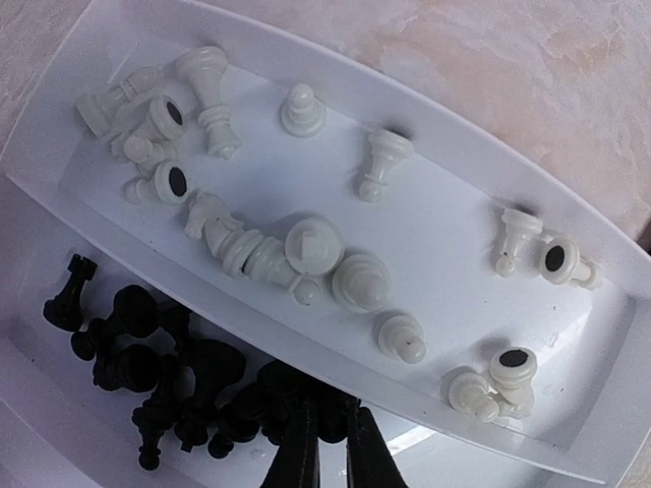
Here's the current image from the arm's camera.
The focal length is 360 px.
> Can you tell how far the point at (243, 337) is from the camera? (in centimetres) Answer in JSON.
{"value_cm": 9.3}
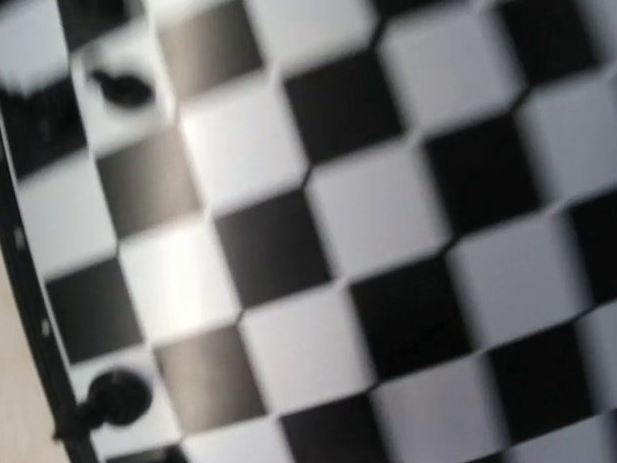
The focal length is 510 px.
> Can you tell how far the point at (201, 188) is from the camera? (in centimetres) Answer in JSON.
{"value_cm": 15.1}
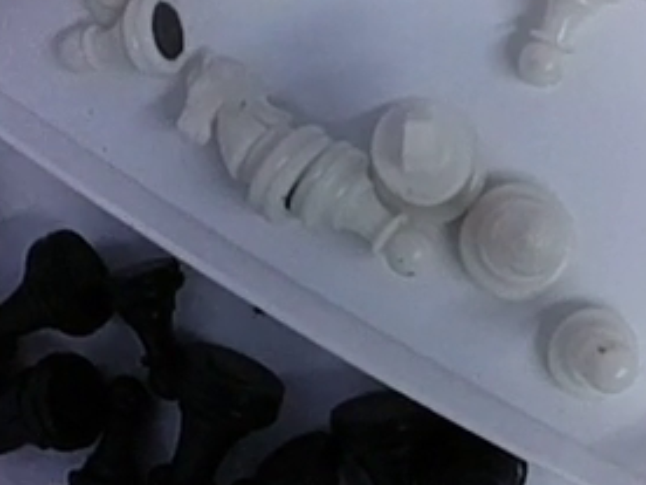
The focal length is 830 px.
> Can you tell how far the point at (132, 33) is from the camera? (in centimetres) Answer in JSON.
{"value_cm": 14.1}
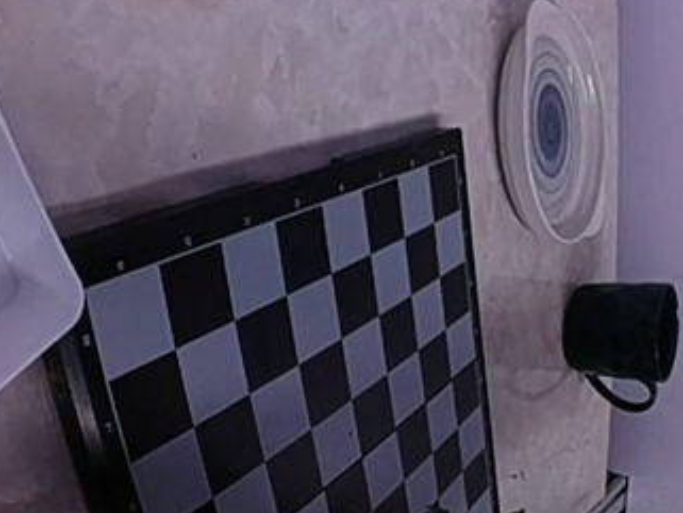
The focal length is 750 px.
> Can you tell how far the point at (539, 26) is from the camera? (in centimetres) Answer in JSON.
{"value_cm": 53.1}
